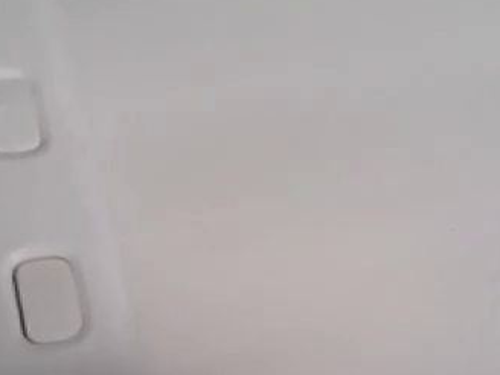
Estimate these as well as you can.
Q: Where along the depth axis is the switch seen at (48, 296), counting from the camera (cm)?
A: 15.2 centimetres
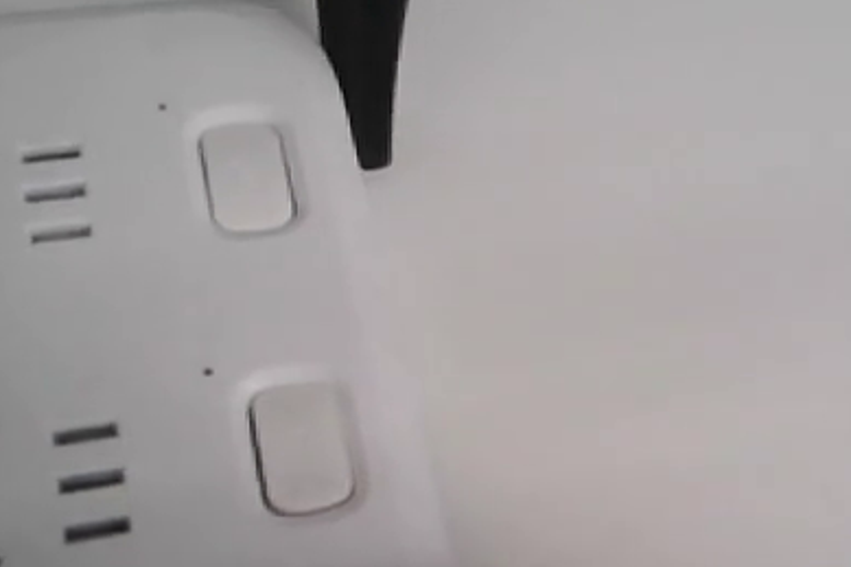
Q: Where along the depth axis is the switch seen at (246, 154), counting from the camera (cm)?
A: 15.5 centimetres
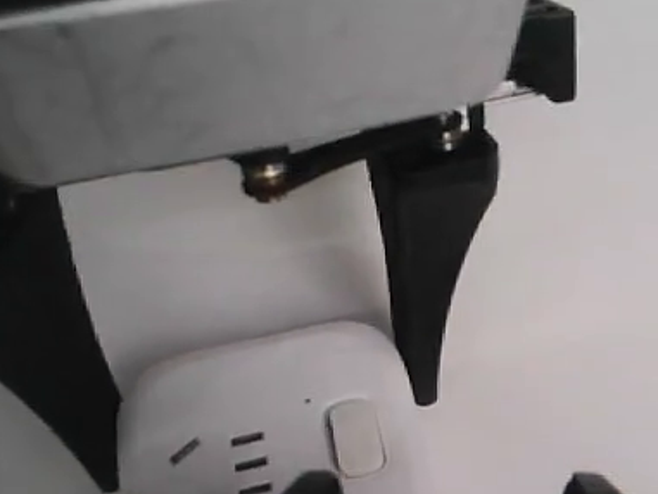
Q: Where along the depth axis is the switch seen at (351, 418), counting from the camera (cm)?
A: 20.6 centimetres
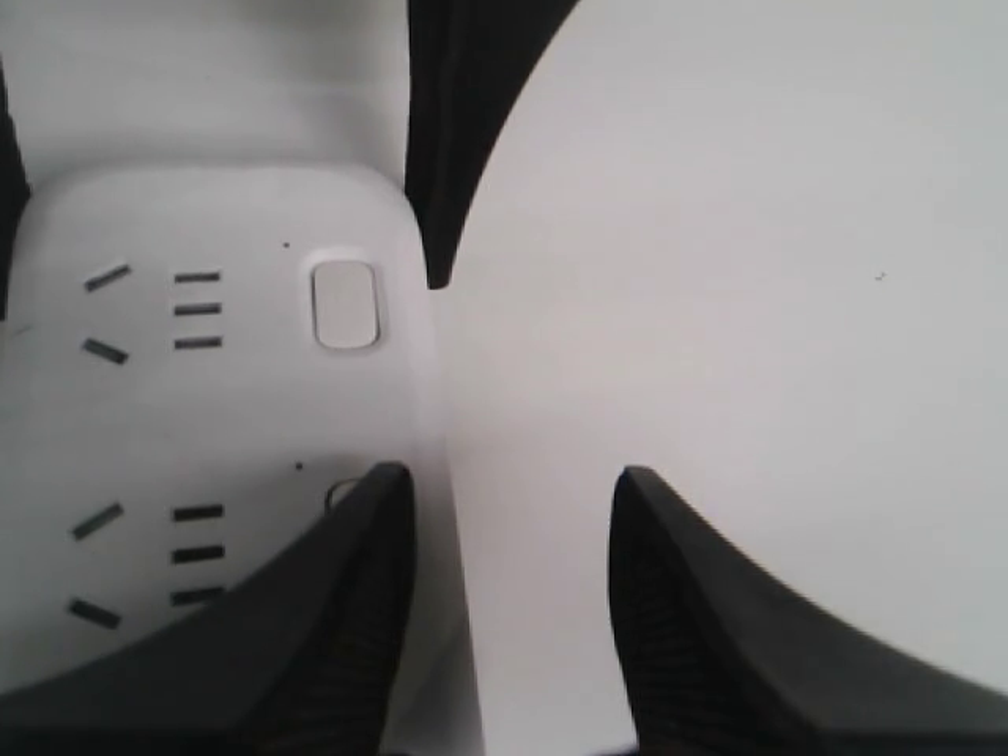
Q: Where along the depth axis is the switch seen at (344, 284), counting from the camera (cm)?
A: 14.5 centimetres
